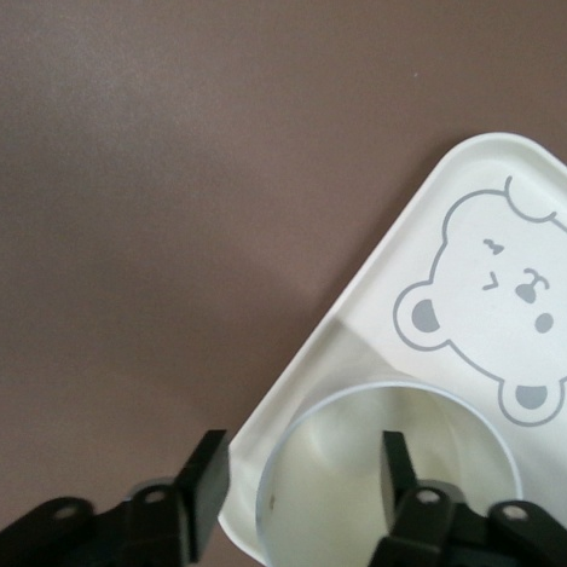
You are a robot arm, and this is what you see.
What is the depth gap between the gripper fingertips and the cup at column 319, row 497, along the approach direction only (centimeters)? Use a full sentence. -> The along-axis distance from the fingertips to the cup at column 319, row 497 works out to 2.6 cm.
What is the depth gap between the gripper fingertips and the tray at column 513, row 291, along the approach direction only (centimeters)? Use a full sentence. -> The along-axis distance from the fingertips to the tray at column 513, row 291 works out to 5.7 cm.
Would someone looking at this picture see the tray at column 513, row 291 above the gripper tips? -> Yep.
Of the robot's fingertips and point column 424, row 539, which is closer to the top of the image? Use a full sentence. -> The robot's fingertips are nearer the top of the image than point column 424, row 539.
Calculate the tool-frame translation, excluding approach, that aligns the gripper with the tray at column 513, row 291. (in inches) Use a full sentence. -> The alignment correction needed for the tray at column 513, row 291 in the gripper's frame is 3.7 in right and 2.3 in up.
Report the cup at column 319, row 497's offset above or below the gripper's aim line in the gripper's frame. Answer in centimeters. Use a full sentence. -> In the gripper frame, the vertical correction needed to align with the cup at column 319, row 497 is 2.4 cm down.
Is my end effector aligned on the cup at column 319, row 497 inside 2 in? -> yep
